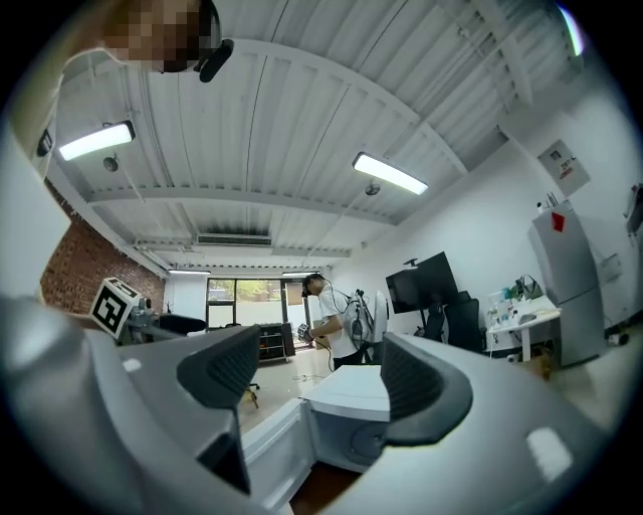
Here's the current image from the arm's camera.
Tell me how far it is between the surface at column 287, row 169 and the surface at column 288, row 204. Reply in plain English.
That's roughly 0.64m.
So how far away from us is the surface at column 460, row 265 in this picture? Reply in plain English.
Maybe 2.12m.
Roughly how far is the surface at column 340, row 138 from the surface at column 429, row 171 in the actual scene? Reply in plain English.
Just about 1.83m.
